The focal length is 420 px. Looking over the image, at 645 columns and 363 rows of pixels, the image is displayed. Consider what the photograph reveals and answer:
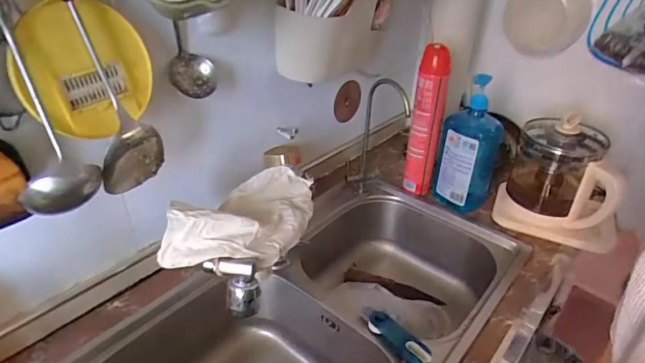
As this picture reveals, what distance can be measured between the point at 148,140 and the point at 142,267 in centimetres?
26.8

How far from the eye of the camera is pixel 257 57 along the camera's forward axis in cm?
76.0

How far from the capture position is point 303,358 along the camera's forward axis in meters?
0.77

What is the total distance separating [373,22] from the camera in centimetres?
78.7

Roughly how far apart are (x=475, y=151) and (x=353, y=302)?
1.261 feet

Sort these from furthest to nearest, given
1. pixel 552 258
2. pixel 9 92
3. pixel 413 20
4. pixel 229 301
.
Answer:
pixel 413 20
pixel 552 258
pixel 229 301
pixel 9 92

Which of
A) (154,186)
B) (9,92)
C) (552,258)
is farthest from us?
(552,258)

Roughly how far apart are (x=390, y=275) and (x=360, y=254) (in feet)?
0.30

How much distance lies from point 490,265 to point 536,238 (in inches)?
4.23

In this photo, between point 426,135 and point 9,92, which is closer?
point 9,92

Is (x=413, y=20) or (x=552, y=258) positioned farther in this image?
(x=413, y=20)

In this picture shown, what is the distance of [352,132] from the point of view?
107.9 centimetres

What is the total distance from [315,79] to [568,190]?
546 millimetres

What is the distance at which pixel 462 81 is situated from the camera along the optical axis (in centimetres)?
106.1

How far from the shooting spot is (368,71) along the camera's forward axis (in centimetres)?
97.5

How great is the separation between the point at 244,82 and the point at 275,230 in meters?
0.37

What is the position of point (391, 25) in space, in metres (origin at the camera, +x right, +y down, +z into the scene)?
(0.136, -0.310, 0.835)

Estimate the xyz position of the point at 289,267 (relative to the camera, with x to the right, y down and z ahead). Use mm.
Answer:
(-61, 158, 770)

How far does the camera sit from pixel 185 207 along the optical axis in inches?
22.81

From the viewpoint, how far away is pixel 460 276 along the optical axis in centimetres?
92.0

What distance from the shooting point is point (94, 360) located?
24.36 inches

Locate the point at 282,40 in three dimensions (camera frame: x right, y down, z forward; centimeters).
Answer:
(-6.7, -23.9, 70.9)

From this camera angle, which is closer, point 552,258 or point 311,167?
point 552,258
